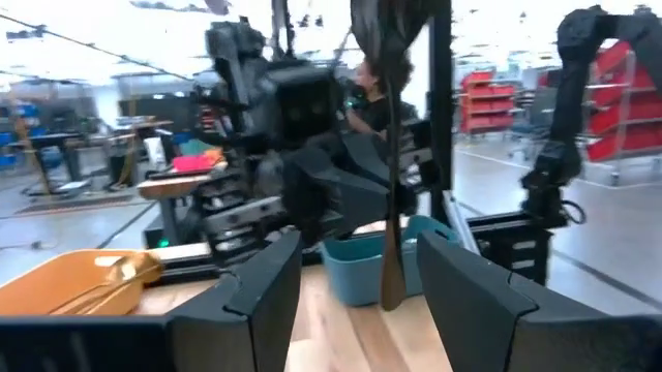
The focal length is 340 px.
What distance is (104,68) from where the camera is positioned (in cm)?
449.3

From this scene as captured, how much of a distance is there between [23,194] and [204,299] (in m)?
6.299

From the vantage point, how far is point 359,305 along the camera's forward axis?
487mm

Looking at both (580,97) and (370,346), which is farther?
(580,97)

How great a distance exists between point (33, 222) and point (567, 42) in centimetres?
521.5

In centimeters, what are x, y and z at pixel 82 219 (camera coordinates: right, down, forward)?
(-292.5, 36.2, 386.1)

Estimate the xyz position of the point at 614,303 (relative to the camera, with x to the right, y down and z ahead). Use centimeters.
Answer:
(152.3, 62.1, 178.9)

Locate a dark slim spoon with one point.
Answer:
(392, 208)

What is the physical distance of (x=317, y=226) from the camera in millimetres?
211

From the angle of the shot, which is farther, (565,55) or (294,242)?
(565,55)

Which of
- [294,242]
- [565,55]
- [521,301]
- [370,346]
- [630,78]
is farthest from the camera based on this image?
[630,78]

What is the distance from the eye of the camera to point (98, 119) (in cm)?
461.0

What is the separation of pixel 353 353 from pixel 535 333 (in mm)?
381

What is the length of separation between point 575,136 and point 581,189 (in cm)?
382.2

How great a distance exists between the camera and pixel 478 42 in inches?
190.31

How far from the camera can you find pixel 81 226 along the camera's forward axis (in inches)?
142.03

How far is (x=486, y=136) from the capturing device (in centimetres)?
533.8

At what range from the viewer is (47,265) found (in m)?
0.512
